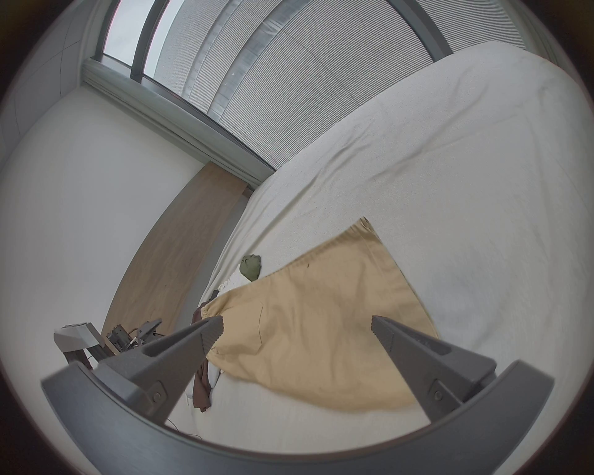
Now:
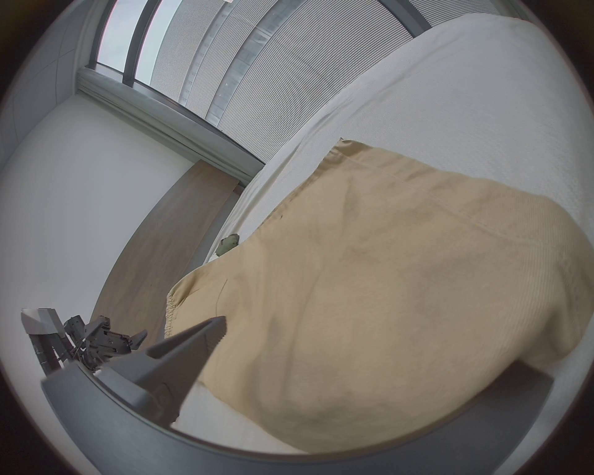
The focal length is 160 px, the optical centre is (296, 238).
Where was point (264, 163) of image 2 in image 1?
[272, 169]
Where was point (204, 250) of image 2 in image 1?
[215, 252]
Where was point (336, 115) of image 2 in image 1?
[353, 159]
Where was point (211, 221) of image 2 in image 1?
[221, 224]
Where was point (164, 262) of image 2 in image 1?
[177, 264]
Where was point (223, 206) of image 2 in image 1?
[232, 208]
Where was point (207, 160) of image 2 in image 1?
[217, 162]
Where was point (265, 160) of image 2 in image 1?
[273, 164]
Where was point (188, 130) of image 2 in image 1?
[199, 132]
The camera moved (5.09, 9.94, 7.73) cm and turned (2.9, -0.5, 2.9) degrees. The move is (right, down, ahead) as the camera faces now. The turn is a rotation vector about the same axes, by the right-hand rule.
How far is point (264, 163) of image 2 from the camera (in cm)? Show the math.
In image 1: (272, 169)
Lens distortion: small
With the camera's turn undone = (272, 169) rotated by (-2.9, 0.5, -2.9) degrees = (271, 180)
Parallax in y = 180 - 163 = 17 px
Pixels from centre = 180 - 238 = -58 px
Depth = (focal length * move down - pixels from centre * move ahead) / parallax = (160 * 9.94 - (-58) * 7.73) / 17 = (1590.4 - (-448.34)) / 17 = 2038.74 / 17 = 119.9 cm
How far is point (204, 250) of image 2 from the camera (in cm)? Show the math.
In image 1: (215, 252)
Lens distortion: too large to triangulate
Estimated depth ~ 93.2 cm
